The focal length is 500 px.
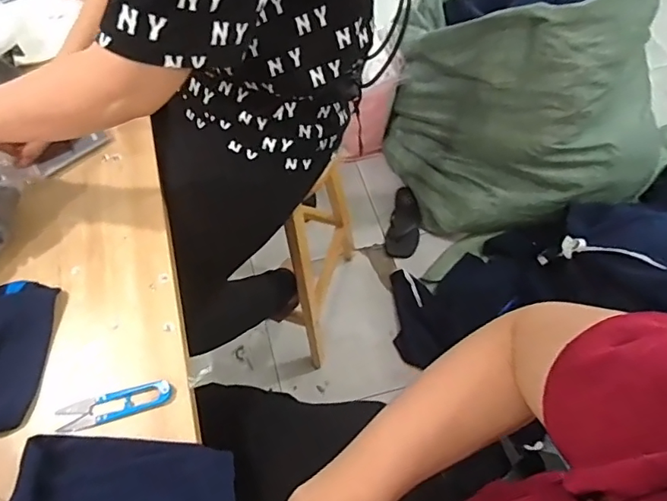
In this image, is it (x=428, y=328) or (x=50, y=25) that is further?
(x=428, y=328)

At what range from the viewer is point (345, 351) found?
1313 mm

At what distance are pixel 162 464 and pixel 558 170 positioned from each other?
1178 millimetres

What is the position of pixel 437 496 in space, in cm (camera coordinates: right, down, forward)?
(9.4, 22.7, 48.5)

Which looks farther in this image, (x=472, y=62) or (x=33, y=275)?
(x=472, y=62)

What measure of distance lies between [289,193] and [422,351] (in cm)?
78.6

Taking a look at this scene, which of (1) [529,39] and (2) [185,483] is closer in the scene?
(2) [185,483]

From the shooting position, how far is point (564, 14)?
0.984 meters

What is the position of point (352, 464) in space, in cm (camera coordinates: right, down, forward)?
(1.1, 14.9, 35.9)

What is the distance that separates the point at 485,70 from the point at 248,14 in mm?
874

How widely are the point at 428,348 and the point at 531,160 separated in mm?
545

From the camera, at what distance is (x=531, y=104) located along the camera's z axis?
117.1 centimetres

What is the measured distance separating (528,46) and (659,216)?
51.9 cm

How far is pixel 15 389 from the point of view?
50.2 cm

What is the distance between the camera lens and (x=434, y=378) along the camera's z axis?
0.373m

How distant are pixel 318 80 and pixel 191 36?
0.188 metres

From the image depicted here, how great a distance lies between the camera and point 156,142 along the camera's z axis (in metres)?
0.647

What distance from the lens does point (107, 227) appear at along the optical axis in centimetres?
59.2

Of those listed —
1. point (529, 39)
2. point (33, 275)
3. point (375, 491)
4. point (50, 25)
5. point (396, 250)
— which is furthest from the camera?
point (396, 250)

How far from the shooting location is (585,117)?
1.243m

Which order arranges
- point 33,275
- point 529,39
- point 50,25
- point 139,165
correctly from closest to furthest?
point 33,275
point 139,165
point 50,25
point 529,39

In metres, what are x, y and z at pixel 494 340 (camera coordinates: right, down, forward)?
(0.111, 0.062, 0.366)

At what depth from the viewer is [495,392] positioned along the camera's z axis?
0.348m
